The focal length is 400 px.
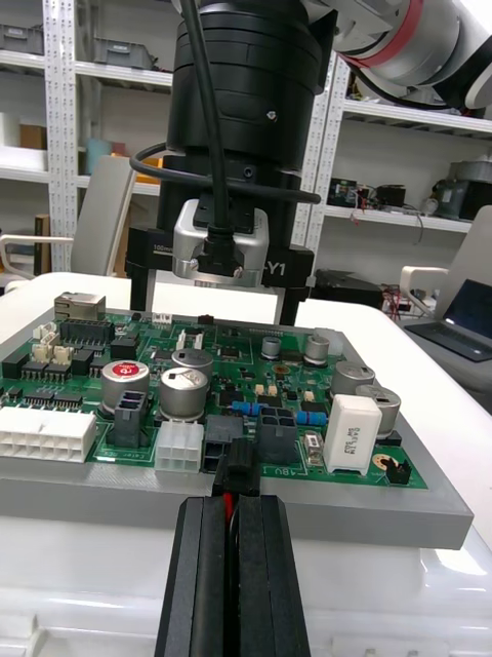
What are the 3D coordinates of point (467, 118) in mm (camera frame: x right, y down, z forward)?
(1318, -1221, 2327)

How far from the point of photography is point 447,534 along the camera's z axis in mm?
126

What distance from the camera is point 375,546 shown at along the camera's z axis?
0.136m

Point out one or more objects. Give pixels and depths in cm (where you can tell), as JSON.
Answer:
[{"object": "black connector", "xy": [275, 431], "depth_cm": 13.6}, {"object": "wire harness", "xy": [239, 472]}]

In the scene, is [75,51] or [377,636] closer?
[377,636]

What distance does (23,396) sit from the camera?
0.162 meters

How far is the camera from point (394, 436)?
0.509 feet

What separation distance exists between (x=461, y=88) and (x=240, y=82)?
267 mm

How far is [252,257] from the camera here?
165 millimetres

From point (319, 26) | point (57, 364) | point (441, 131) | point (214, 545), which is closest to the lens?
point (214, 545)

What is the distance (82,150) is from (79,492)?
8.690 feet

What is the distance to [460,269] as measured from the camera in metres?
1.677

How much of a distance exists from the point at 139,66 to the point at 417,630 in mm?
2508

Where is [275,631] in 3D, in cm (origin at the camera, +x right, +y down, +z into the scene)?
(0.6, 5.6, 7.3)

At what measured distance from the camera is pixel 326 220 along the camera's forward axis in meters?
2.763

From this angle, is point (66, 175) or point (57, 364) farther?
point (66, 175)

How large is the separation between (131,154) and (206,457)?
9.261 ft

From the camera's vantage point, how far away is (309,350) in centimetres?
22.3
